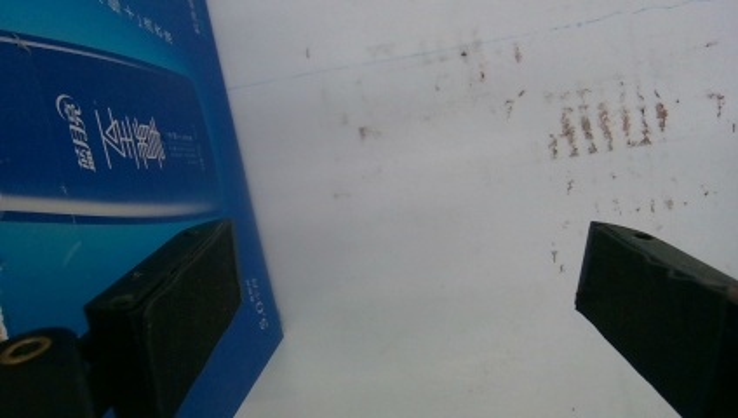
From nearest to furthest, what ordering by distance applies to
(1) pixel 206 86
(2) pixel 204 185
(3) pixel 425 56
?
(2) pixel 204 185
(1) pixel 206 86
(3) pixel 425 56

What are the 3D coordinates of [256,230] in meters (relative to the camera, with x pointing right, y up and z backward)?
(-0.072, -0.013, -0.241)

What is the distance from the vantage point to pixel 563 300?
245 mm

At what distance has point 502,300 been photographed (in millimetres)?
246

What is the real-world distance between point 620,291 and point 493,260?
169mm

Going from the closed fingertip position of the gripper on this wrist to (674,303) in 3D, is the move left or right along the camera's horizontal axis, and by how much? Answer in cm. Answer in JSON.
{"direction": "right", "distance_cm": 4.2}

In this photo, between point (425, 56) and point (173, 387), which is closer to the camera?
point (173, 387)

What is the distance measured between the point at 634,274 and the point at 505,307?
185 millimetres

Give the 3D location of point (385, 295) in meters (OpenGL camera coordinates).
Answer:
(0.011, -0.056, -0.248)

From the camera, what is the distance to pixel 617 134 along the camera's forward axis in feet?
0.754

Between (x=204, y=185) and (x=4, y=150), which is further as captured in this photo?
(x=204, y=185)

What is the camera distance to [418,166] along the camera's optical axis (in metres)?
0.237

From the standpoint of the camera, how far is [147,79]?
0.148 m

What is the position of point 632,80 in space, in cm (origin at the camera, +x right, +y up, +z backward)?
(15.8, 7.7, -22.5)

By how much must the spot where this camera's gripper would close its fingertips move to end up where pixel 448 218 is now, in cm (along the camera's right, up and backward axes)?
(4.0, 0.2, -12.7)

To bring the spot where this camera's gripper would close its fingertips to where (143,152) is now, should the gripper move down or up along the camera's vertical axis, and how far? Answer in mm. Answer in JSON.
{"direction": "up", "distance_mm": 28}

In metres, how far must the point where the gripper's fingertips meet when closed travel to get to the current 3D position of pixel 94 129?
0.099

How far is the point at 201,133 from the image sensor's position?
0.613ft

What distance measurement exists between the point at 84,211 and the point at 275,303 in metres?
0.159

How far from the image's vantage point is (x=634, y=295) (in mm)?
73

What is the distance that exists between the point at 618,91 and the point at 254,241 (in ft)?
0.787

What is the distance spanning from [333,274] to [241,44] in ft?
0.508

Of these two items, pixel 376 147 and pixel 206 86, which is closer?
pixel 206 86

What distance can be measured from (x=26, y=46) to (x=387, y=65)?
17.1cm

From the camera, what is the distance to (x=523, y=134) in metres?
0.232

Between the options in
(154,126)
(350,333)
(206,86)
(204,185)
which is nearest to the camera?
(154,126)

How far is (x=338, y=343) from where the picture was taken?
0.834 ft
